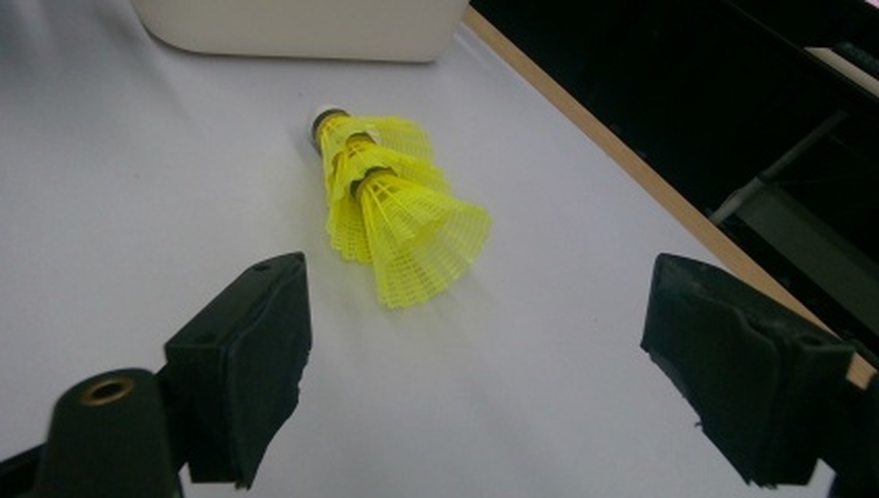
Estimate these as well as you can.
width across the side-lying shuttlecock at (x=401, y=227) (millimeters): 62
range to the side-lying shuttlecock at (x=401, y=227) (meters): 0.197
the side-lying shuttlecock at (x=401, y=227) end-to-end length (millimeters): 124
